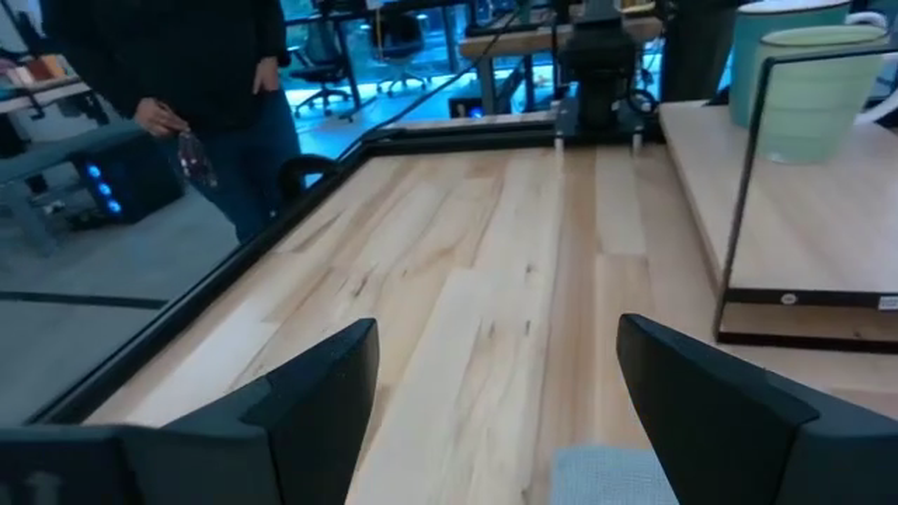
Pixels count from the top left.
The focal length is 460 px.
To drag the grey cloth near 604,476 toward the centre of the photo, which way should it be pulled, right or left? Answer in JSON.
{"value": "left"}
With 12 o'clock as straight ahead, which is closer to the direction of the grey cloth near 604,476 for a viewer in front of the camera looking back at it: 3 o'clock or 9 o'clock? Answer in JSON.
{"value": "9 o'clock"}
